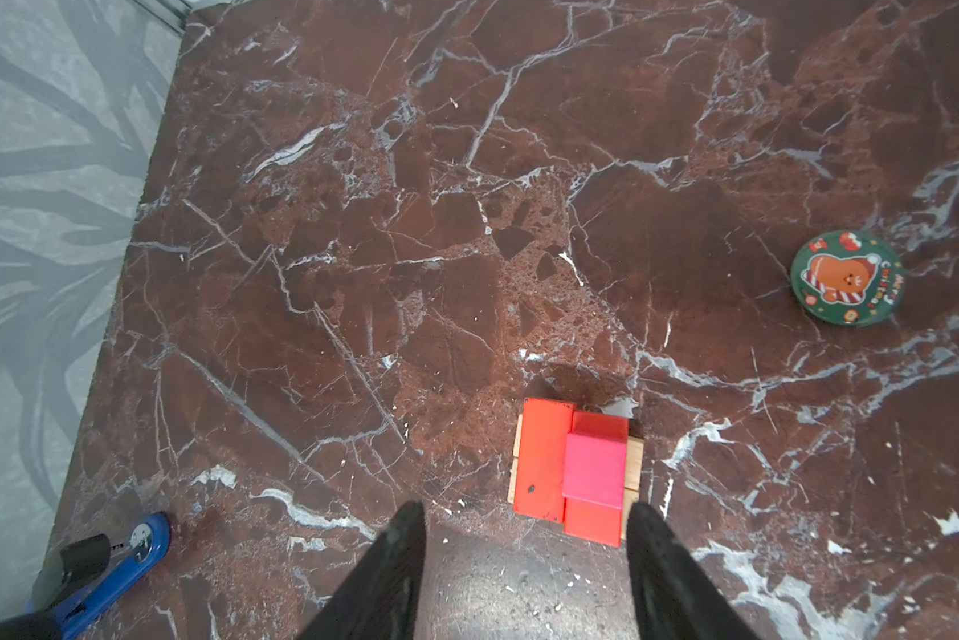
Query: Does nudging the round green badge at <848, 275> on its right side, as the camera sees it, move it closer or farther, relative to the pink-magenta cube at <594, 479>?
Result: closer
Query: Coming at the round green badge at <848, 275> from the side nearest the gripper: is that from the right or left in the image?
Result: left
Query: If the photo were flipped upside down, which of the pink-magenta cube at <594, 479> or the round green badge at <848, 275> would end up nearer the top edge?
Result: the pink-magenta cube
